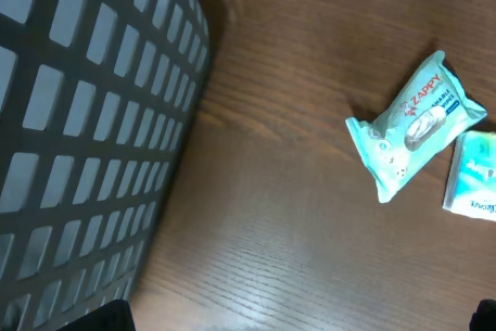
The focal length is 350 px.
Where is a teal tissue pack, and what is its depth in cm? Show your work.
Location: (487, 155)
Edges: (474, 218), (492, 134)
Size in pixels = √((492 − 474)² + (218 − 134)²) = 86 px
True size ≈ 7.4 cm
Depth = focal length × true size ÷ size in pixels = 350 × 7.4 ÷ 86 = 30.1 cm
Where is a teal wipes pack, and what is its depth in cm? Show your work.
Location: (432, 112)
Edges: (363, 163), (463, 87)
Size in pixels = √((463 − 363)² + (163 − 87)²) = 126 px
True size ≈ 10.4 cm
Depth = focal length × true size ÷ size in pixels = 350 × 10.4 ÷ 126 = 28.9 cm
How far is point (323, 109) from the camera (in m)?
0.341
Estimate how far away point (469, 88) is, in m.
0.330
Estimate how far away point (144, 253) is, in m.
0.344
